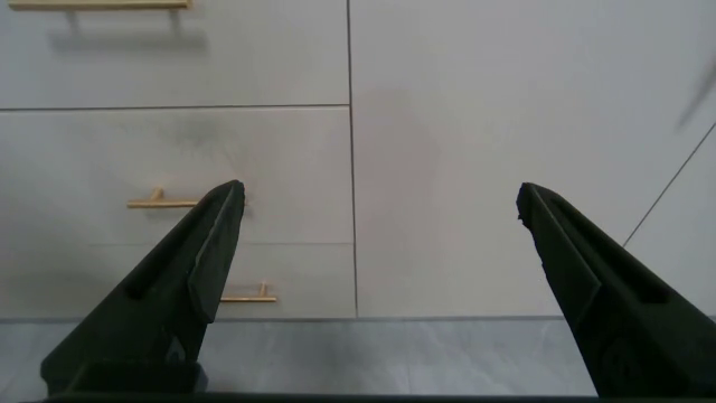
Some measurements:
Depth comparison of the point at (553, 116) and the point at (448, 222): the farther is the point at (448, 222).
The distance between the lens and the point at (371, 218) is 53 centimeters.
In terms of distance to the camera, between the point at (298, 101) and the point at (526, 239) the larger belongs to the point at (526, 239).
